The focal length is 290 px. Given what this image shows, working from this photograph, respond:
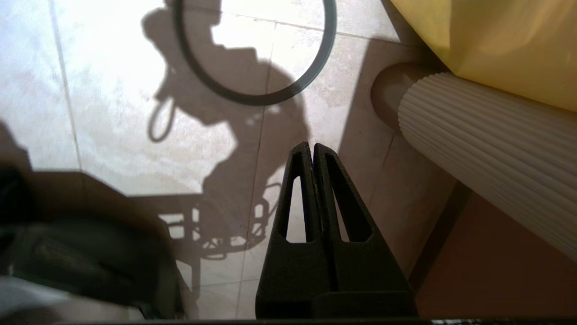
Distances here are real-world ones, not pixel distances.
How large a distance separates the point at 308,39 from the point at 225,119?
0.655 ft

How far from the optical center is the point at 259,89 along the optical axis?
0.514m

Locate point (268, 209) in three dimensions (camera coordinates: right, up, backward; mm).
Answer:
(-46, -102, -655)

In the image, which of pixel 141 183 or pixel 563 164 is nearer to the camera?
pixel 563 164

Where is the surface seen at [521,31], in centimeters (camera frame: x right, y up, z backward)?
(25.3, 14.5, -31.6)

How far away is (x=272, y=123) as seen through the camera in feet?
1.819

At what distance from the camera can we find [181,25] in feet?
1.418

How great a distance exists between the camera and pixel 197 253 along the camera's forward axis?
2.165 feet

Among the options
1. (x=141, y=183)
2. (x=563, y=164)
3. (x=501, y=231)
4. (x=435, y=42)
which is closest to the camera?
(x=563, y=164)

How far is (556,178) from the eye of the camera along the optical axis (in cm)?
29.3

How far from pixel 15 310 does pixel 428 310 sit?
99.7cm

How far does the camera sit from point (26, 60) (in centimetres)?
40.3

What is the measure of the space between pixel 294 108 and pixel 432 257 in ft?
2.224

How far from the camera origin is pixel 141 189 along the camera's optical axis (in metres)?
0.547

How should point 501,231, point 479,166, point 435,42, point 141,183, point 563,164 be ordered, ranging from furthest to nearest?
point 501,231 → point 141,183 → point 435,42 → point 479,166 → point 563,164

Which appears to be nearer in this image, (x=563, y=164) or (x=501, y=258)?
(x=563, y=164)

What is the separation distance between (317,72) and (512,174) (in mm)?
332

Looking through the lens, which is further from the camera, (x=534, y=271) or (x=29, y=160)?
(x=534, y=271)

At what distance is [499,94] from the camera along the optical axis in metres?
0.381

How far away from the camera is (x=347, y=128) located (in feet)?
1.999

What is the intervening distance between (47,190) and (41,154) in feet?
0.231

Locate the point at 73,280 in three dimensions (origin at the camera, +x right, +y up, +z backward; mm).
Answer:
(-243, -131, -327)

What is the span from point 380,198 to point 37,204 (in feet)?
2.337
